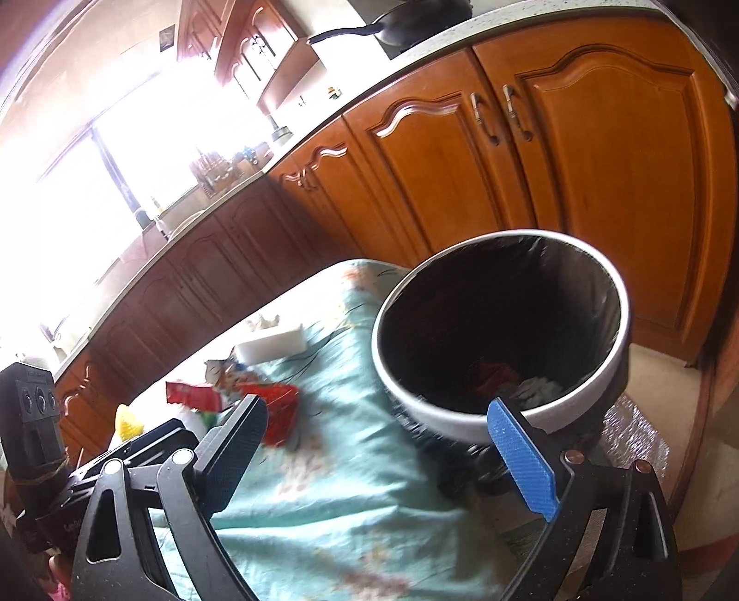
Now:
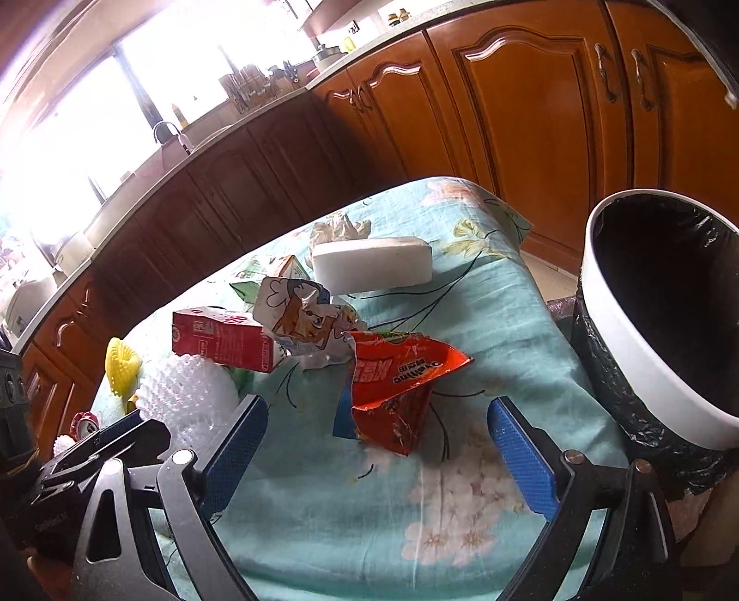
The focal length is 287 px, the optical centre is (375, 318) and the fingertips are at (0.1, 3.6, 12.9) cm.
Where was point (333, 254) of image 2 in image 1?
[246, 343]
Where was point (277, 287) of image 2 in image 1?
[214, 364]
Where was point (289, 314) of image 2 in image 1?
[222, 378]
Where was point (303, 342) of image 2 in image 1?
[232, 392]
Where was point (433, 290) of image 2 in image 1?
[309, 355]
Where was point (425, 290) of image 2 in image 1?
[305, 356]
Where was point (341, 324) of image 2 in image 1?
[250, 381]
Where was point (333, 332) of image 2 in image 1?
[245, 385]
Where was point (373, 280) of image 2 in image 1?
[270, 354]
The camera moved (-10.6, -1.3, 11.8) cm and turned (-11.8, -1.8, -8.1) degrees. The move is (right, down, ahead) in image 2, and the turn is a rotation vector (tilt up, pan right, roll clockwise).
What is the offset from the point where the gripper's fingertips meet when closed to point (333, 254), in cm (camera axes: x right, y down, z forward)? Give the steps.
Match in image 1: (246, 343)
Lens distortion: too large to triangulate
Depth: about 18.1 cm
Right of the camera = (x - centre x) * depth / focal length = (333 - 375) * 18.1 / 287 = -2.6 cm
Down from the camera = (y - centre y) * depth / focal length = (254 - 318) * 18.1 / 287 = -4.0 cm
From the fingertips = (right, down, depth) - fingertips = (-2.6, -4.0, 18.1) - (0.1, 3.6, 12.9) = (-2.7, -7.6, 5.2) cm
Is that point where the fingertips would close? no
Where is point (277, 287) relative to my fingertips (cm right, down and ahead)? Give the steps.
Match in image 1: (214, 364)
Lens distortion: too large to triangulate
Depth: about 14.9 cm
Right of the camera: about -5.4 cm
Down from the camera: about -1.7 cm
From the fingertips = (right, down, depth) - fingertips = (-5.4, -1.7, 14.9) - (0.1, 3.6, 12.9) = (-5.5, -5.3, 2.0) cm
Is that point where the fingertips would close? no
